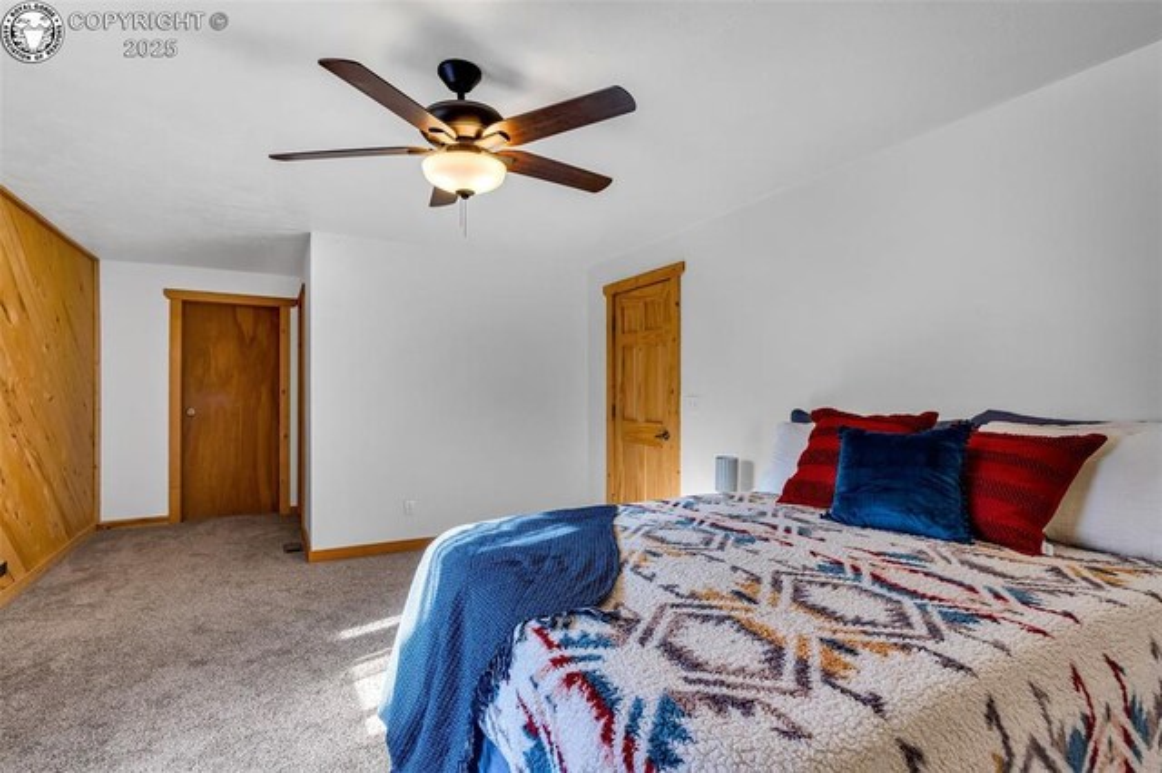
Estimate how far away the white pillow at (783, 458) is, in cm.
259.0
